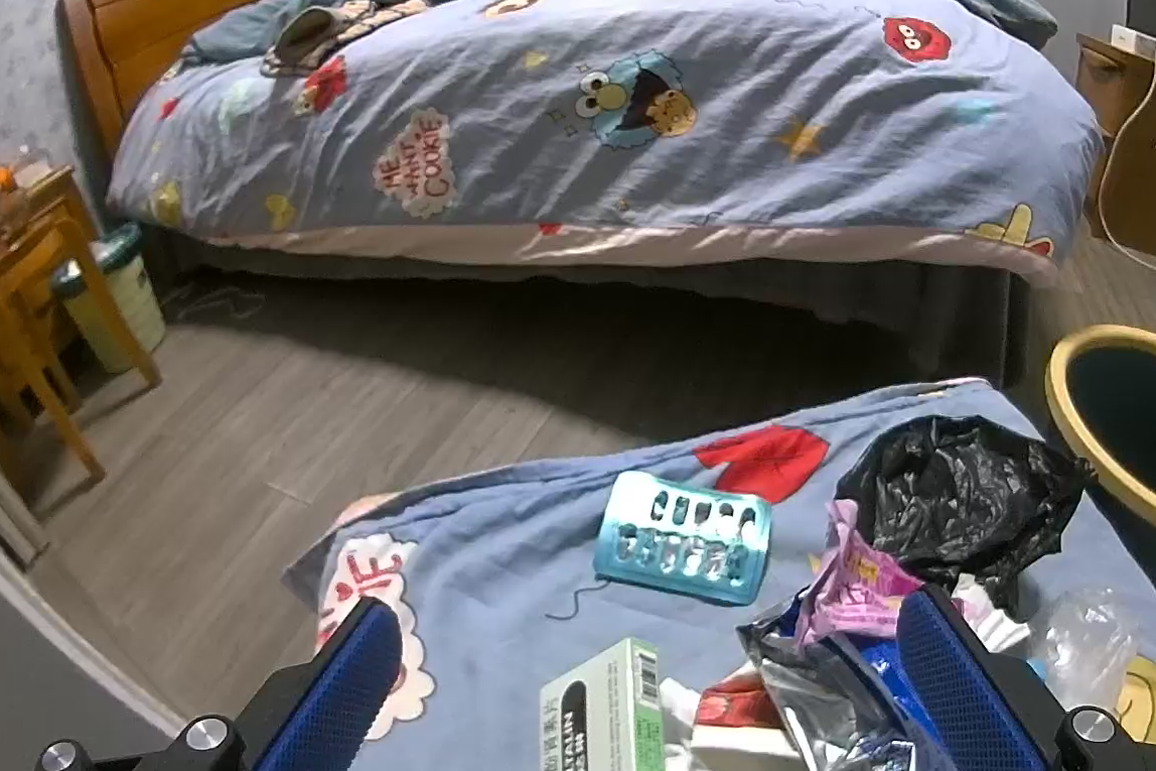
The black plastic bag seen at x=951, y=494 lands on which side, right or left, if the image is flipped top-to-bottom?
right
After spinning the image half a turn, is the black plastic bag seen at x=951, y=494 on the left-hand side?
yes
